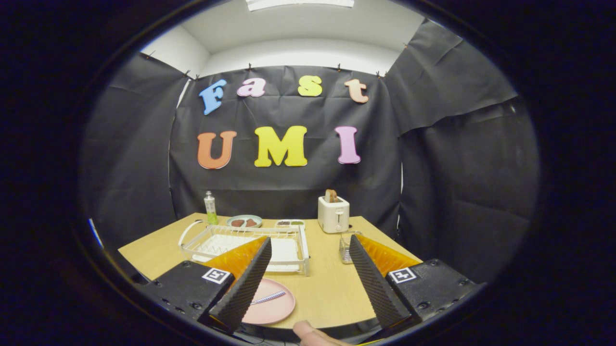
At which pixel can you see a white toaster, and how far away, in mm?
(333, 214), 667 mm

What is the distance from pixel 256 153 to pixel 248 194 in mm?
311

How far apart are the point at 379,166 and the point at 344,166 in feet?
0.87

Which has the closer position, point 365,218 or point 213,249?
point 213,249

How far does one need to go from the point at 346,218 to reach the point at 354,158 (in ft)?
1.72

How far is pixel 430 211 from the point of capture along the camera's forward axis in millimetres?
687

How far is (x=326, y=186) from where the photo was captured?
1003mm

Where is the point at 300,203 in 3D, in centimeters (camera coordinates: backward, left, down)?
(-98.2, 7.9, 19.6)

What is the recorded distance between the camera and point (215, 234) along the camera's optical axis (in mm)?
536

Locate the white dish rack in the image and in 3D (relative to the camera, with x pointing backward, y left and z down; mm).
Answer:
[284, 249], at (-504, 103, 303)

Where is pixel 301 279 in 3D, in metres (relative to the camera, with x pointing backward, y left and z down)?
(-0.339, 0.029, 0.331)

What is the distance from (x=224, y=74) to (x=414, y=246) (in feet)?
6.90

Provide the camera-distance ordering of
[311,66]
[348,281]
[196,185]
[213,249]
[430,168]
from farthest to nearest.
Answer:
[311,66]
[196,185]
[430,168]
[213,249]
[348,281]

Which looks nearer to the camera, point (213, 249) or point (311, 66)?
point (213, 249)

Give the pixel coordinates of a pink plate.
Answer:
(274,302)

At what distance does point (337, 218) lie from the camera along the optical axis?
666 millimetres

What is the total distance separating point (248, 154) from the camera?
0.94 m

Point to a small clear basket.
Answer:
(345,247)

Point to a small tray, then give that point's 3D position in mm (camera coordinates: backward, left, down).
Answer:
(290, 223), at (-798, 118, 287)

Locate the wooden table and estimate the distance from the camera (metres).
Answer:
[327,283], 0.322 metres

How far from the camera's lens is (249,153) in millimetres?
943

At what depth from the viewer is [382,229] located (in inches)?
40.80

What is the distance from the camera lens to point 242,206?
0.93 meters
